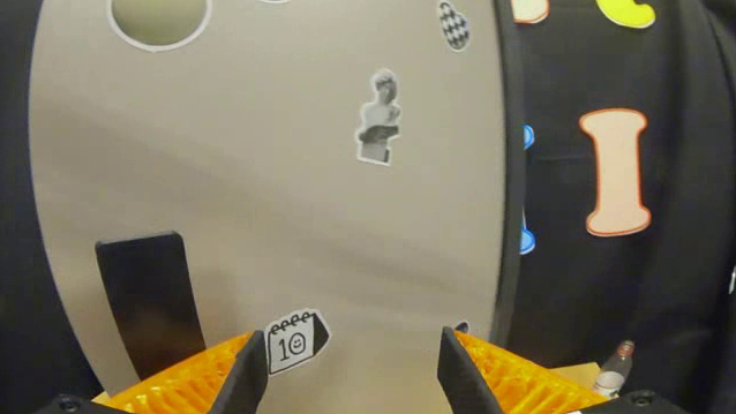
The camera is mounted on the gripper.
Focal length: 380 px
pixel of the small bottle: (615, 368)
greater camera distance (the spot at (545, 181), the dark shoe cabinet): can't see any dark shoe cabinet
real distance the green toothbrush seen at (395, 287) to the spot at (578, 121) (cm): no green toothbrush visible
